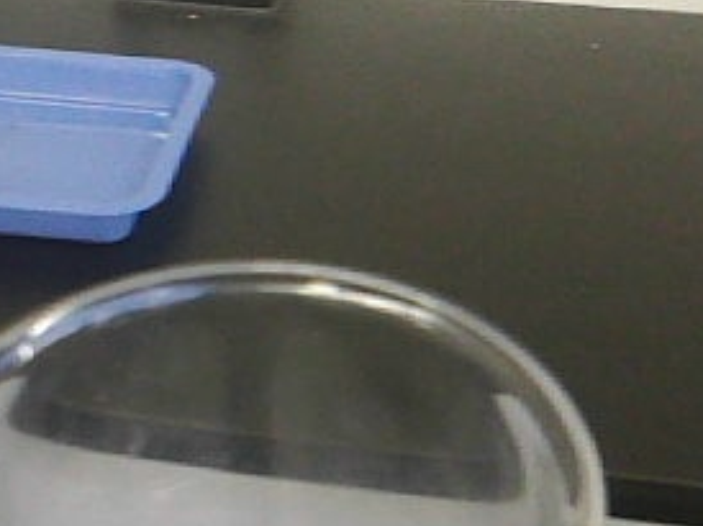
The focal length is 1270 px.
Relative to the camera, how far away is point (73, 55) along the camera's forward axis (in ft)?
2.954

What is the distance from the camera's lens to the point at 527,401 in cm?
11.5

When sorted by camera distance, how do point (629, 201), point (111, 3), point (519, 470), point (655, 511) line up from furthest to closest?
1. point (111, 3)
2. point (629, 201)
3. point (655, 511)
4. point (519, 470)

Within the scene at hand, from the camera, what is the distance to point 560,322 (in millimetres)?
676

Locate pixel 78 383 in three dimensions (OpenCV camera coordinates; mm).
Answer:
(-26, 11, 119)

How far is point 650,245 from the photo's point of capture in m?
0.765

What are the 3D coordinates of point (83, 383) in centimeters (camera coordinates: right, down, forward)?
(-2.6, 1.2, 11.9)

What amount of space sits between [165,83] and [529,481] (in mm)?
812

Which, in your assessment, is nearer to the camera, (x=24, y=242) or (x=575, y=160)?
(x=24, y=242)

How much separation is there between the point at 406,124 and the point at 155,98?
7.08 inches

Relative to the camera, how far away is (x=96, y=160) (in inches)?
32.08

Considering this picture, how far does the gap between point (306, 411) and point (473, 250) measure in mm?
619

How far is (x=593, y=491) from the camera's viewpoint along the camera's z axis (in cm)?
10.6

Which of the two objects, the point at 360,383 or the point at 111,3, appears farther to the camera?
the point at 111,3

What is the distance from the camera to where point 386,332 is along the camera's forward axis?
123mm

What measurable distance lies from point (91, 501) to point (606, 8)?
1141 mm

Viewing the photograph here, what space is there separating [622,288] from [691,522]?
17.3 centimetres

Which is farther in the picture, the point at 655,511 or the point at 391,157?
the point at 391,157

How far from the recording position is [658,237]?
0.773m

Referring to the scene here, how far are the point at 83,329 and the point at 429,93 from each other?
2.829 feet

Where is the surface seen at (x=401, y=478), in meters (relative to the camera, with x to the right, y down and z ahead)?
(0.005, 0.021, 0.121)

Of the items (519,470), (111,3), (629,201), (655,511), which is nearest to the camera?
(519,470)

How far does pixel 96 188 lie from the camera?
0.775m
